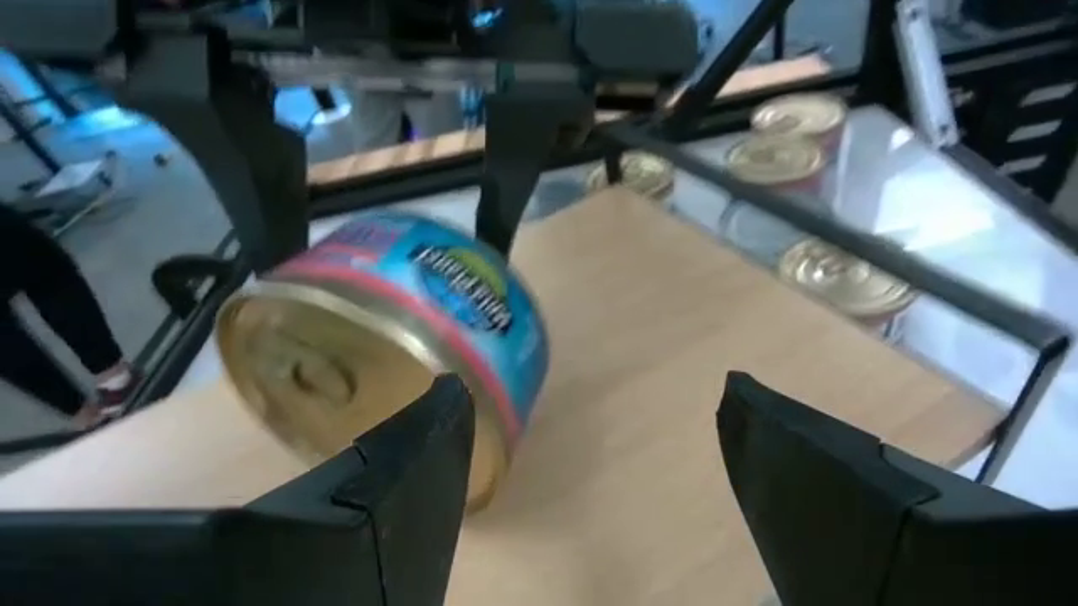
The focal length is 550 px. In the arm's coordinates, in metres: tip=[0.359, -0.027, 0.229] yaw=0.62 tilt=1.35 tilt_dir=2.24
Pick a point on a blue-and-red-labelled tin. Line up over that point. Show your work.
Blue-and-red-labelled tin: at (398, 305)
Spot straight below the gripper: (631, 562)
Offset right in the picture ≈ -0.037 m
Offset up in the picture ≈ 0.015 m
Picture right, in the arm's axes = (cos(yaw), sin(yaw)) = (cos(0.62), sin(0.62)) = (0.814, 0.581)
Picture up, in the arm's axes = (-sin(yaw), cos(yaw)) = (-0.581, 0.814)
Move = offset right · picture right + offset up · picture up = -0.037 · (0.814, 0.581) + 0.015 · (-0.581, 0.814) = (-0.039, -0.009) m
Goal = tip + move = (0.359, -0.027) + (-0.039, -0.009) = (0.320, -0.036) m
Distance to move = √((-0.039)² + (-0.009)²) = 0.040 m
Lined up before moving (within 0.02 m)? 0.040 ≥ 0.02, so no
